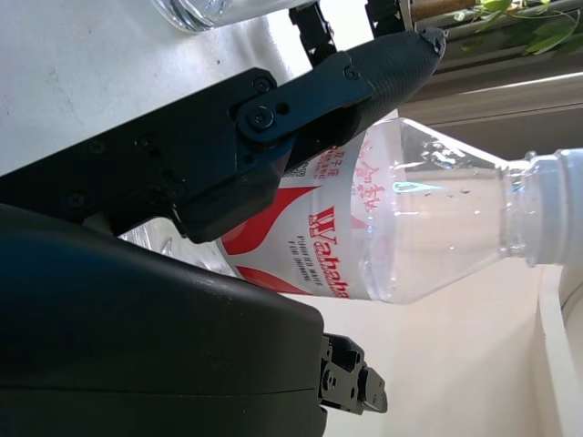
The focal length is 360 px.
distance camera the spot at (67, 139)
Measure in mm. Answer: 139 mm.
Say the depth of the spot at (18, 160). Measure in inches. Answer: 4.9 in.
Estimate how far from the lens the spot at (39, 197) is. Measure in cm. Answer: 6.3 cm.
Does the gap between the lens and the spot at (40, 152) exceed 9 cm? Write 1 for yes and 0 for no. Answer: 1
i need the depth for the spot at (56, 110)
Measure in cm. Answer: 13.6 cm.
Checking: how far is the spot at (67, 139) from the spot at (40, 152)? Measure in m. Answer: 0.012 m.
